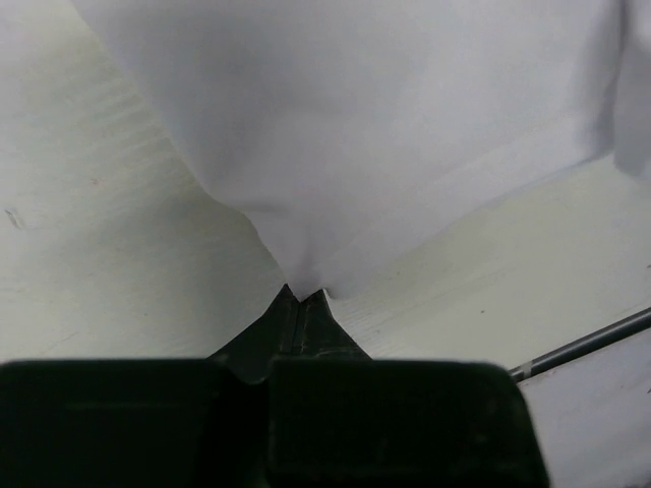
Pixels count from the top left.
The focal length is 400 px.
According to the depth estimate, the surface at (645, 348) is 28.1 cm from the camera.
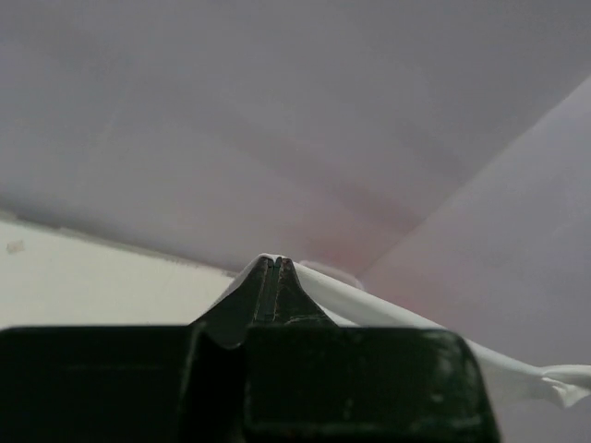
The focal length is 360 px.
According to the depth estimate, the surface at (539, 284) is 77.6 cm from the camera.
